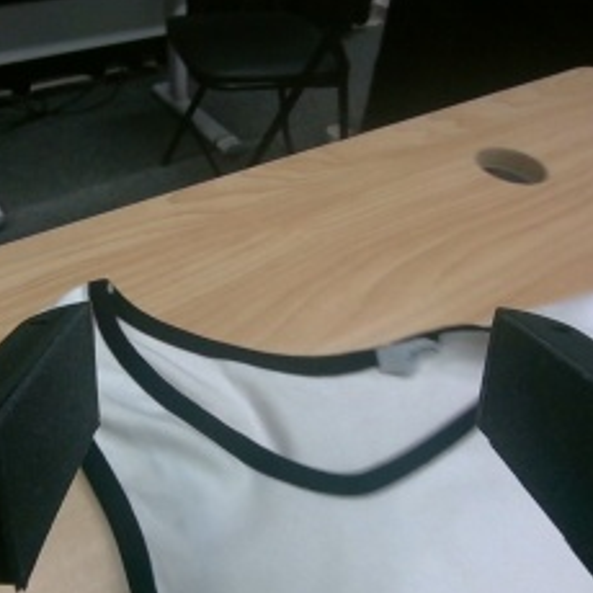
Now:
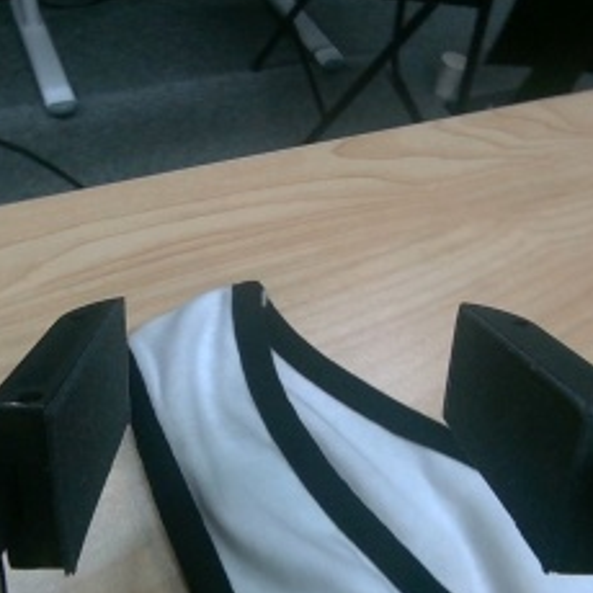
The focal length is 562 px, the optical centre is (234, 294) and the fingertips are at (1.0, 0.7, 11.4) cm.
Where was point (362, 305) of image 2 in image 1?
[186, 289]
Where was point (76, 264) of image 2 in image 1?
out of view
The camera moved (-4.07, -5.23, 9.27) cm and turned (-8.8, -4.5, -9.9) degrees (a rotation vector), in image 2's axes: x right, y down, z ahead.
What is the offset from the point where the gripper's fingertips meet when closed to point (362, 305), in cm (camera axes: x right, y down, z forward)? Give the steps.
Same point in image 1: (186, 289)
Lens distortion: small
With the camera's turn undone = (186, 289) rotated by (8.8, 4.5, 9.9) degrees = (239, 198)
Parallax in x = 239 - 362 = -123 px
Pixels from centre = 239 - 234 = 5 px
Depth = (focal length · move right - pixels from centre · move ahead) / parallax = (562 · (-4.07) - 5 · 9.27) / (-123) = (-2287.34 - 46.35) / (-123) = -2333.69 / (-123) = 19.0 cm
Right of the camera = (x - centre x) · depth / focal length = (362 - 234) · 19.0 / 562 = 4.3 cm
Down from the camera = (y - centre y) · depth / focal length = (305 - 294) · 19.0 / 562 = 0.4 cm
Offset = (right, down, depth) - fingertips = (4.3, 0.4, 19.0) - (1.0, 0.7, 11.4) = (3.3, -0.3, 7.6) cm
Between the fingers? no
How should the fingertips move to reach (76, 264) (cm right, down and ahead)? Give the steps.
Same point in image 1: out of view, so can't triangulate
Depth by eye ≈ 18.7 cm
Right of the camera = (x - centre x) · depth / focal length = (76 - 234) · 18.7 / 562 = -5.3 cm
Down from the camera = (y - centre y) · depth / focal length = (264 - 294) · 18.7 / 562 = -1.0 cm
Offset = (right, down, depth) - fingertips = (-5.3, -1.0, 18.7) - (1.0, 0.7, 11.4) = (-6.3, -1.7, 7.3) cm
Between the fingers? no
